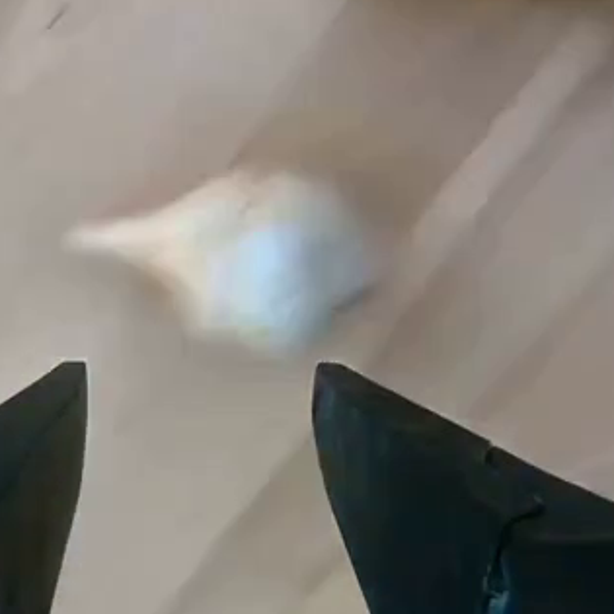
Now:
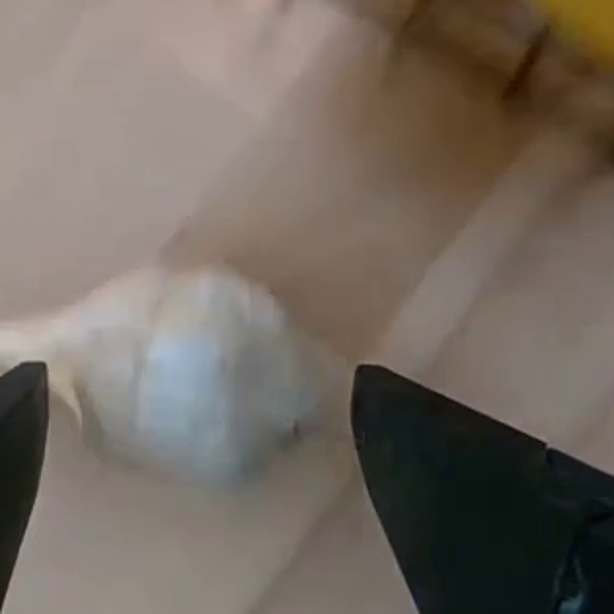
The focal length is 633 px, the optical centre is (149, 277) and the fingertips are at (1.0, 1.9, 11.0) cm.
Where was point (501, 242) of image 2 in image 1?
[539, 121]
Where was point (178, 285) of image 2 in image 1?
[256, 195]
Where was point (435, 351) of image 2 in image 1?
[471, 222]
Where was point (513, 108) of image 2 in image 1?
out of view
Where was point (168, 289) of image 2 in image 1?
[248, 198]
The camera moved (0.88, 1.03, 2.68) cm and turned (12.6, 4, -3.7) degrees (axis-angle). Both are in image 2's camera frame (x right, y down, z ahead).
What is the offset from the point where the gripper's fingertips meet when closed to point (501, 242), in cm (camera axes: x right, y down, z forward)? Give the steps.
Same point in image 1: (539, 121)
Lens distortion: small
Corrected for the turn = (539, 121) rotated by (-12.6, -4, 3.7) degrees = (476, 289)
Shift in y = 289 - 242 = 47 px
Pixels from centre = 289 - 277 = 12 px
Depth = (focal length * move down - pixels from centre * move ahead) / shift = (633 * 1.03 - 12 * 2.68) / 47 = (651.99 - 32.16) / 47 = 619.83 / 47 = 13.2 cm
Right of the camera = (x - centre x) * depth / focal length = (501 - 149) * 13.2 / 633 = 7.3 cm
Down from the camera = (y - centre y) * depth / focal length = (242 - 277) * 13.2 / 633 = -0.7 cm
Offset = (right, down, depth) - fingertips = (7.3, -0.7, 13.2) - (1.0, 1.9, 11.0) = (6.3, -2.6, 2.2) cm
Between the fingers? no
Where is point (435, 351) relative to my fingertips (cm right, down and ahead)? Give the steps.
Same point in image 1: (471, 222)
Lens distortion: small
Corrected for the turn = (471, 222) rotated by (-12.6, -4, 3.7) degrees = (418, 380)
Shift in y = 380 - 351 = 29 px
Pixels from centre = 380 - 277 = 103 px
Depth = (focal length * move down - pixels from centre * move ahead) / shift = (633 * 1.03 - 103 * 2.68) / 29 = (651.99 - 276.04) / 29 = 375.95 / 29 = 13.0 cm
Right of the camera = (x - centre x) * depth / focal length = (435 - 149) * 13.0 / 633 = 5.9 cm
Down from the camera = (y - centre y) * depth / focal length = (351 - 277) * 13.0 / 633 = 1.5 cm
Offset = (right, down, depth) - fingertips = (5.9, 1.5, 13.0) - (1.0, 1.9, 11.0) = (4.9, -0.4, 2.0) cm
Between the fingers? no
